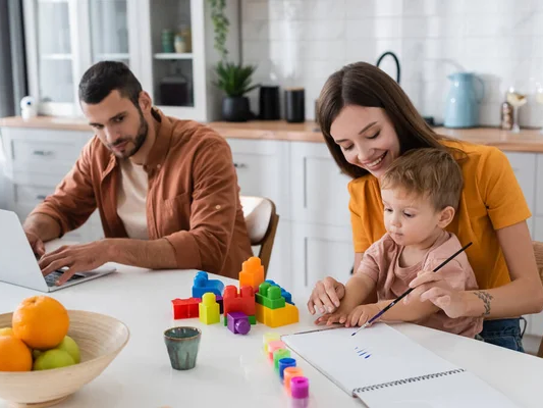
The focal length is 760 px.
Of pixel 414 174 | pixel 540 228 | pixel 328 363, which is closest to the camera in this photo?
pixel 328 363

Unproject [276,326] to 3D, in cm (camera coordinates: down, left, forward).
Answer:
(26, -1, 160)

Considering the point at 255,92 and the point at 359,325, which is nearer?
the point at 359,325

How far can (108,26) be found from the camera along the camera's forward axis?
4.34 m

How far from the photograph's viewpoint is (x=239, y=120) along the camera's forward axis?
4.14m

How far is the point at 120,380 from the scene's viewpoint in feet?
4.38

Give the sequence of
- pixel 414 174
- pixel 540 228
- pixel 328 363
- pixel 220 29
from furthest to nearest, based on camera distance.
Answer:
1. pixel 220 29
2. pixel 540 228
3. pixel 414 174
4. pixel 328 363

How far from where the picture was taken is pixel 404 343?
1.47 metres

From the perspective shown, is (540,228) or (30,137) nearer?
(540,228)

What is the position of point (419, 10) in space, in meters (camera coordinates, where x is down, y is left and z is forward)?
(-0.98, -0.75, 3.88)

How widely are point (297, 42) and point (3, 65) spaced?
181 centimetres

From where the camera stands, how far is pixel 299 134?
3634mm

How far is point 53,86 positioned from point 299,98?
1607 millimetres

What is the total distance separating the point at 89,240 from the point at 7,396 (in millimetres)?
3191

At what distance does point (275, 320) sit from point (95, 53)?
3.21 m

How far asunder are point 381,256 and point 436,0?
241cm

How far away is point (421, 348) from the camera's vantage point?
1.44 meters

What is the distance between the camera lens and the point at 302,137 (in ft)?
11.9

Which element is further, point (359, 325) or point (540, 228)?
point (540, 228)

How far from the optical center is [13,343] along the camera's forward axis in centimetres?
118

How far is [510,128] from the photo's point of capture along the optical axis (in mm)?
3664

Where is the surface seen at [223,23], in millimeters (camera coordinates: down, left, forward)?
(-978, 260, 4137)

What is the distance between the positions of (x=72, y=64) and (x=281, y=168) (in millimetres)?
1587
